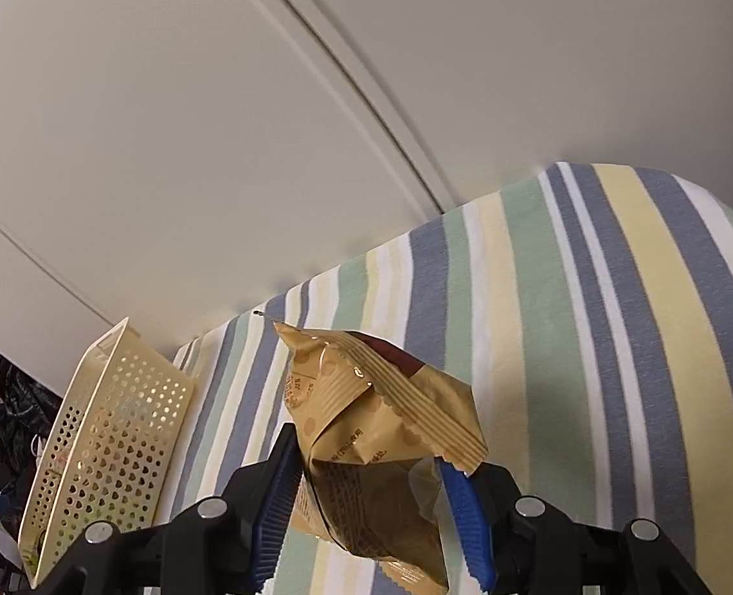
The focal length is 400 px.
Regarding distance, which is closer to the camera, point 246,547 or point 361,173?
point 246,547

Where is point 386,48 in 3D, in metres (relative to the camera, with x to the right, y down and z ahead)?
(0.013, -0.167, 0.226)

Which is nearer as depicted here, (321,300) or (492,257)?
(492,257)

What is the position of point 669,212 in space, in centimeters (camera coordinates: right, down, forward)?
(18.6, -5.7, 18.8)

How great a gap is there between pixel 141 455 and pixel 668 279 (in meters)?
0.443

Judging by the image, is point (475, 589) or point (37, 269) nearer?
point (475, 589)

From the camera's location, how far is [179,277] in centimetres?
39.4

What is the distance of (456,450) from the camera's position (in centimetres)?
9.0

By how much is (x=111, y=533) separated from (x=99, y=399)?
311 mm

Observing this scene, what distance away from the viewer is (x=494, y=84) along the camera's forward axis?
0.774 ft

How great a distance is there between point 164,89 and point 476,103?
9.17 inches

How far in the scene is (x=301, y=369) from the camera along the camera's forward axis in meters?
0.117

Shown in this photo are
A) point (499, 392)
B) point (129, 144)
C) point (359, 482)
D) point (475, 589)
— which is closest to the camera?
point (359, 482)

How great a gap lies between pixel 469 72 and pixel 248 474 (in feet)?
0.868

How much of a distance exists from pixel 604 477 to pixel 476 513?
10.2 cm

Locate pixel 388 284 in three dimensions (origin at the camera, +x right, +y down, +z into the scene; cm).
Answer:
(1.6, -1.0, 30.1)

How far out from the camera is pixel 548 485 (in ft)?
0.484

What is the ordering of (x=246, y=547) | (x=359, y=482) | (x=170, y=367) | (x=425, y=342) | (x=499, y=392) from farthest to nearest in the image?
(x=170, y=367) > (x=425, y=342) > (x=499, y=392) > (x=359, y=482) > (x=246, y=547)

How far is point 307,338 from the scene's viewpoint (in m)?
0.121

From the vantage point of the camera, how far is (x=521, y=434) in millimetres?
172

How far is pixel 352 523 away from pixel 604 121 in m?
0.304

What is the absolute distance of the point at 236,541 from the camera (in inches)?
2.62

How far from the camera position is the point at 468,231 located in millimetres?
281
